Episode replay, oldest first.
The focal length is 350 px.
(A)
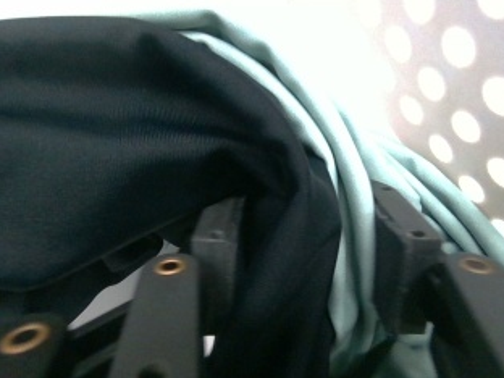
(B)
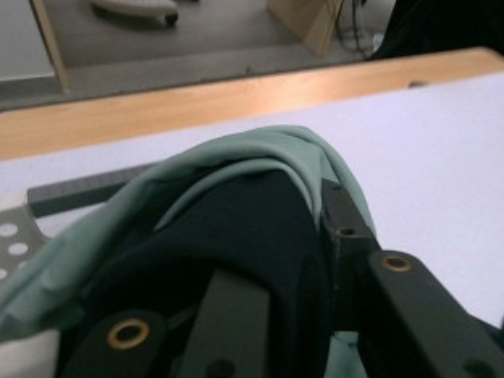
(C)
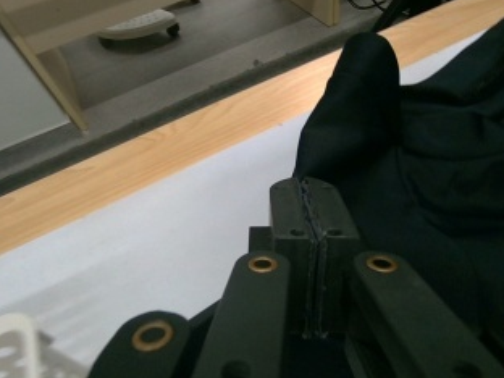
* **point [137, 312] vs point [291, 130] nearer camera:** point [137, 312]
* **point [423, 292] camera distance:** 2.4 inches
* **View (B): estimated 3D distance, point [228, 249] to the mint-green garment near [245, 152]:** 1.3 inches
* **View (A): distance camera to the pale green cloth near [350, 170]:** 3.1 inches
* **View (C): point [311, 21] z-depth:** 63.8 inches
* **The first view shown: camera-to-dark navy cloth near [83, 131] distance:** 2.9 inches
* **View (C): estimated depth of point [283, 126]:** 13.6 inches
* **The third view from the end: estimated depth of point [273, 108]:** 2.8 inches
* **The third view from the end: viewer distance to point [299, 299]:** 2.8 inches
